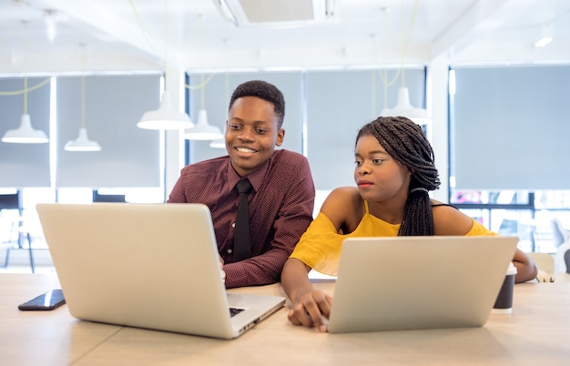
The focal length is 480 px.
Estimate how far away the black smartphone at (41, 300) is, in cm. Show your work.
Opposite edges: (19, 310), (63, 292)
True size parallel to the image plane ≈ 12.3 cm
Size in the image = sqrt((63 - 19)^2 + (310 - 292)^2) = 48 px
Distance from the camera = focal length * true size / size in the image = 480 * 12.3 / 48 = 123.0 cm
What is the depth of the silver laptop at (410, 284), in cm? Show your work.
Opposite edges: (335, 285), (503, 282)
True size parallel to the image plane ≈ 33.2 cm
Size in the image = sqrt((503 - 335)^2 + (285 - 282)^2) = 168 px
Distance from the camera = focal length * true size / size in the image = 480 * 33.2 / 168 = 94.9 cm
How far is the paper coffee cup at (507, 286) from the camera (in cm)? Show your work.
Opposite edges: (512, 263), (494, 313)
True size parallel to the image plane ≈ 12.7 cm
Size in the image = sqrt((512 - 494)^2 + (313 - 263)^2) = 53 px
Distance from the camera = focal length * true size / size in the image = 480 * 12.7 / 53 = 115.0 cm
